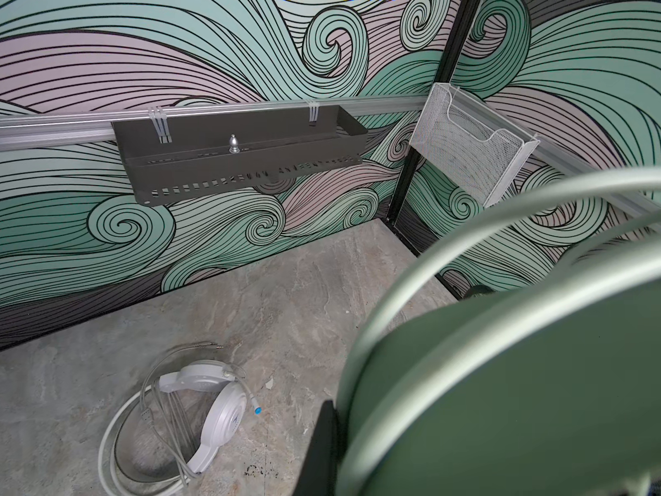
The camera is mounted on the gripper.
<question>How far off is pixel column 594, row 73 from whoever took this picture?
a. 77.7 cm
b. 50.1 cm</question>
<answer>b</answer>
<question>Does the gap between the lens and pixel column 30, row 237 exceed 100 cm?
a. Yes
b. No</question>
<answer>b</answer>
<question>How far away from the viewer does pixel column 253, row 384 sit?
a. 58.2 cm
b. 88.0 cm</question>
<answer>a</answer>
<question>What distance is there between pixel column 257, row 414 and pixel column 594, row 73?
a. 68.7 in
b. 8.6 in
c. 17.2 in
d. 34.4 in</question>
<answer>d</answer>
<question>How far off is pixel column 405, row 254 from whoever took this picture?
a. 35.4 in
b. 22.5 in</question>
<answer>a</answer>
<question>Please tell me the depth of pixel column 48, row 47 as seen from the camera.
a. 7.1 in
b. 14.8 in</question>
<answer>b</answer>
